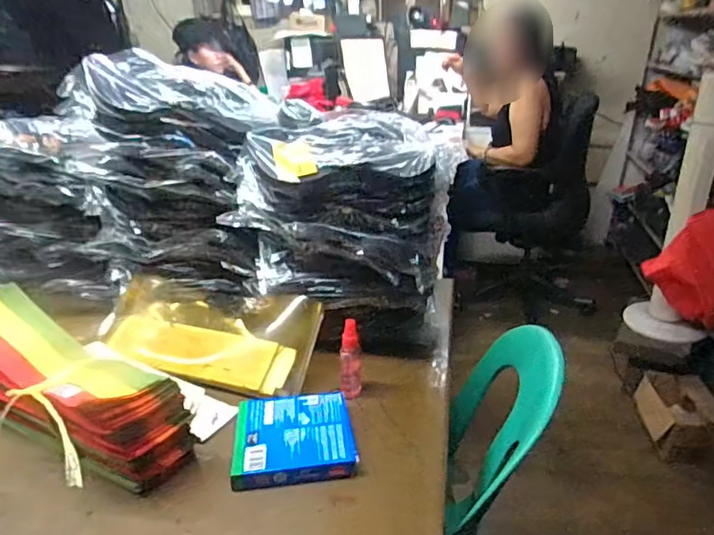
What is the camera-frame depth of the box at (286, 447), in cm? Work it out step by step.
Opposite edges: (232, 449), (358, 449)
Real size parallel to the image plane ≈ 15.9 cm
Size in pixels = 358 − 232 = 126 px
Focal length ≈ 540 px
Distance from the camera = focal length × real size ÷ size in pixels = 540 × 15.9 ÷ 126 = 68.1 cm
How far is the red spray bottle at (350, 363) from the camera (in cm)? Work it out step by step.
Opposite edges: (350, 318), (351, 399)
Real size parallel to the image plane ≈ 11.6 cm
Size in pixels = √((351 − 350)² + (399 − 318)²) = 81 px
Distance from the camera = focal length × real size ÷ size in pixels = 540 × 11.6 ÷ 81 = 77.3 cm
